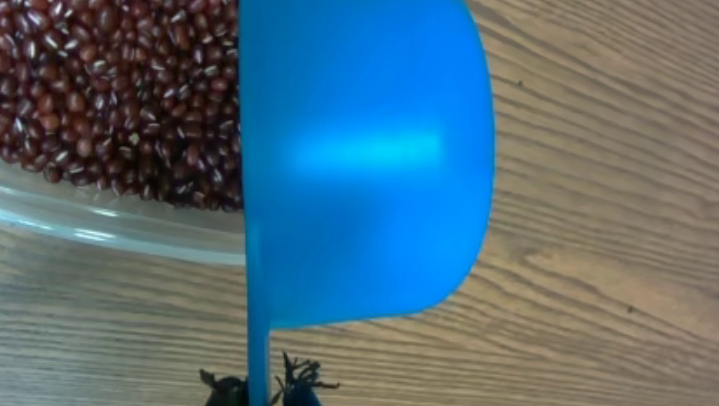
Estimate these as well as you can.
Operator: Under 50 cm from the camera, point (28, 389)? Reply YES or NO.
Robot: YES.
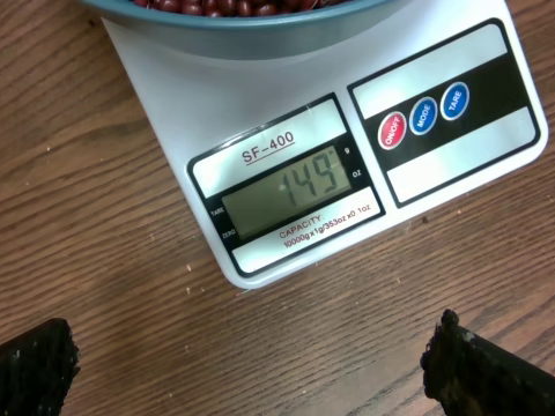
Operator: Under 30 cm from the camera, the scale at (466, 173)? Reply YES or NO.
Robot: YES.
